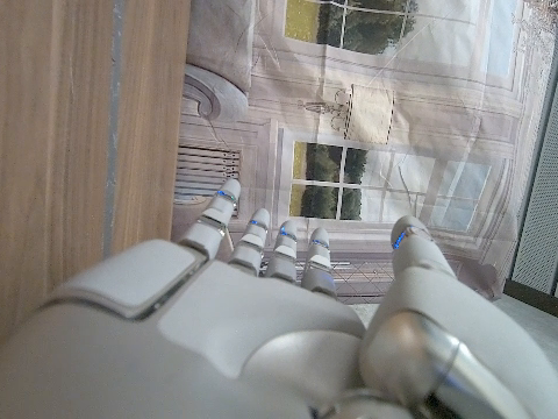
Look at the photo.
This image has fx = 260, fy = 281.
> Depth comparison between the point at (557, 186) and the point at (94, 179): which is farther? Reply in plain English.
Of the pair the point at (557, 186) and the point at (94, 179), the one farther out is the point at (557, 186).
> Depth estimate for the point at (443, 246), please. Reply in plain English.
Measured from the camera, the point at (443, 246) is 69.2 centimeters away.
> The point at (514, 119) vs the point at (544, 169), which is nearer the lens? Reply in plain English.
In the depth comparison of the point at (514, 119) and the point at (544, 169), the closer one is the point at (514, 119).
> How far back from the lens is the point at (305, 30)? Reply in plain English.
From where the picture was taken, the point at (305, 30) is about 56.0 centimeters away.
